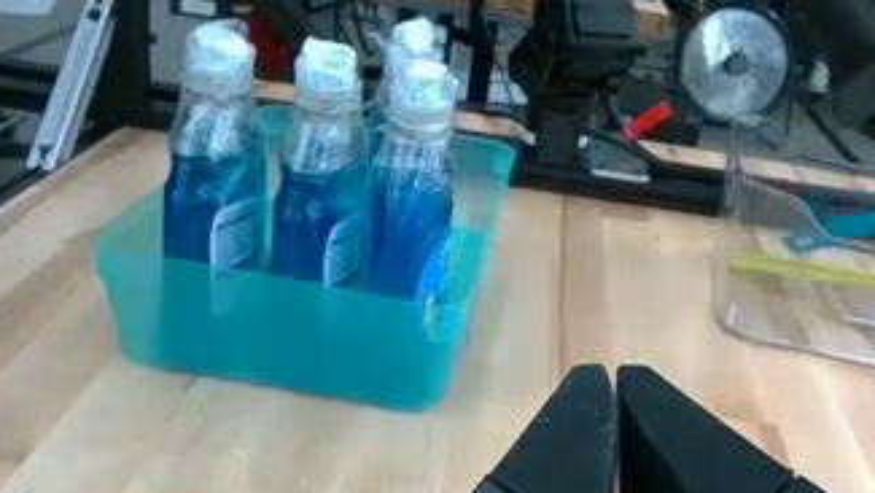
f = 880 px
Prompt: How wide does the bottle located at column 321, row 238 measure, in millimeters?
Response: about 37 millimeters

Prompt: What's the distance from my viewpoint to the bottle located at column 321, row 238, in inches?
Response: about 16.3 inches

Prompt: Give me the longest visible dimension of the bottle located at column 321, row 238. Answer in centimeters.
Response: about 11.1 centimeters

